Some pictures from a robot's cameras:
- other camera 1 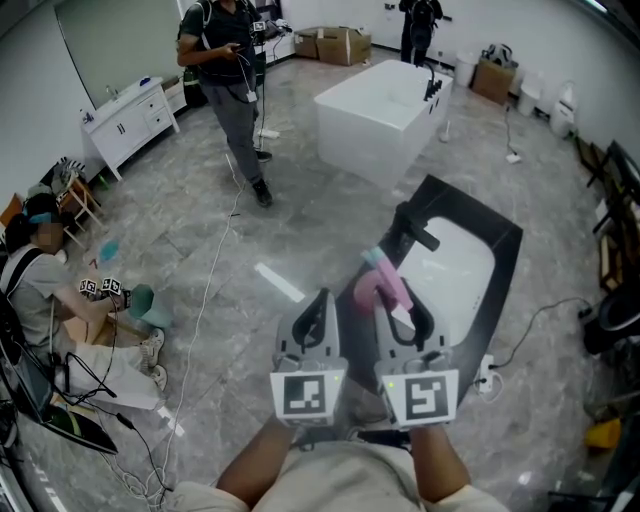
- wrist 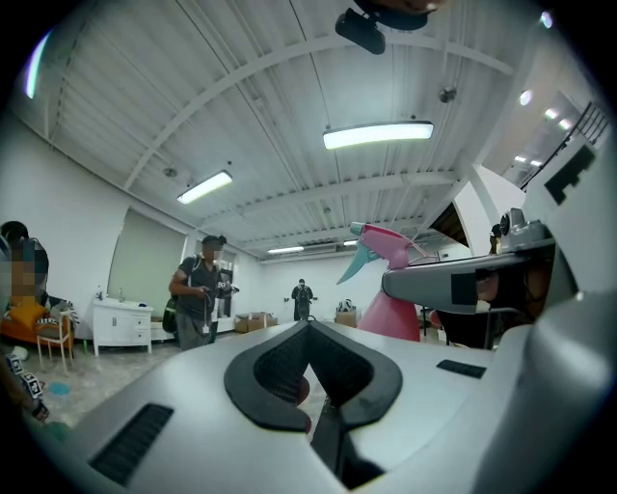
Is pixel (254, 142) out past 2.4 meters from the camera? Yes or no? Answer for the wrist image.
no
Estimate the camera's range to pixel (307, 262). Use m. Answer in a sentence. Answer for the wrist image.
The distance between the lens and pixel (307, 262) is 5.30 meters.
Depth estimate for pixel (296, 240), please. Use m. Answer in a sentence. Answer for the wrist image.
The camera sees pixel (296, 240) at a depth of 4.28 meters.
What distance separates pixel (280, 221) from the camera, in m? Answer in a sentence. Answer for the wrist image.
Pixel (280, 221) sits 3.55 meters from the camera.
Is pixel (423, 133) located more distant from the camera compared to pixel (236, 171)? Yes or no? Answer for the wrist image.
no
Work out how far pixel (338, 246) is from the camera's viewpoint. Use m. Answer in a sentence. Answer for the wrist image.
Along the camera's viewing axis, pixel (338, 246) is 4.90 meters out.
